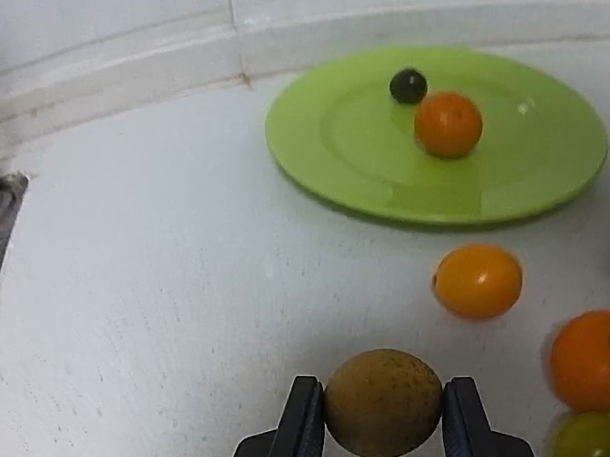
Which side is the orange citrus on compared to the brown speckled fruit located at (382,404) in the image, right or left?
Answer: Right.
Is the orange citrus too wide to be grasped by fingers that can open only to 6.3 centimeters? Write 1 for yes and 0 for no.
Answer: 0
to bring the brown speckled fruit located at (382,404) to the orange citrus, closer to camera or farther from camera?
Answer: Farther.
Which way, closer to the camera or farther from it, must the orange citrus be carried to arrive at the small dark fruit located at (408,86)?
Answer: Farther.
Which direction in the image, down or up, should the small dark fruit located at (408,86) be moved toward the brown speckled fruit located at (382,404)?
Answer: Down.
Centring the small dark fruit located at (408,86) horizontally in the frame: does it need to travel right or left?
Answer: Left.
